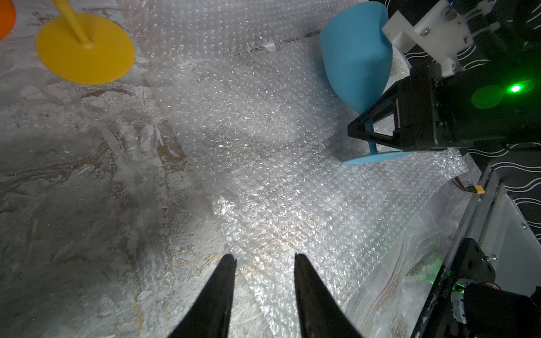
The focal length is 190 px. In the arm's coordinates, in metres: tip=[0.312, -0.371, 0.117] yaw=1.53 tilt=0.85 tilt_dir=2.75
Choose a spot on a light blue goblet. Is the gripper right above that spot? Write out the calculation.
Light blue goblet: pixel (355, 58)
Spot straight below the gripper: (229, 249)
Error right in the picture ≈ 0.124 m
Error up in the picture ≈ 0.197 m
Picture right, in the arm's axes = (cos(yaw), sin(yaw)) = (cos(1.53), sin(1.53)) = (0.041, 0.999)
Picture up, in the arm's axes = (-sin(yaw), cos(yaw)) = (-0.999, 0.041)
Move = error right · picture right + error up · picture up = 0.124 · (0.041, 0.999) + 0.197 · (-0.999, 0.041) = (-0.192, 0.132) m
Target = tip + move = (0.312, -0.371) + (-0.192, 0.132) = (0.120, -0.239) m
Length of the move = √((-0.192)² + 0.132²) = 0.233 m
Lined up (within 0.02 m)? 0.233 ≥ 0.02, so no
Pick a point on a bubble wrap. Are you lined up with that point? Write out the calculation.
Bubble wrap: pixel (263, 146)
Spot straight below the gripper: (229, 249)
Error right in the picture ≈ 0.034 m
Error up in the picture ≈ 0.104 m
Picture right, in the arm's axes = (cos(yaw), sin(yaw)) = (cos(1.53), sin(1.53)) = (0.041, 0.999)
Picture up, in the arm's axes = (-sin(yaw), cos(yaw)) = (-0.999, 0.041)
Move = error right · picture right + error up · picture up = 0.034 · (0.041, 0.999) + 0.104 · (-0.999, 0.041) = (-0.103, 0.038) m
Target = tip + move = (0.312, -0.371) + (-0.103, 0.038) = (0.209, -0.333) m
Length of the move = √((-0.103)² + 0.038²) = 0.110 m
Lined up (within 0.02 m)? 0.110 ≥ 0.02, so no
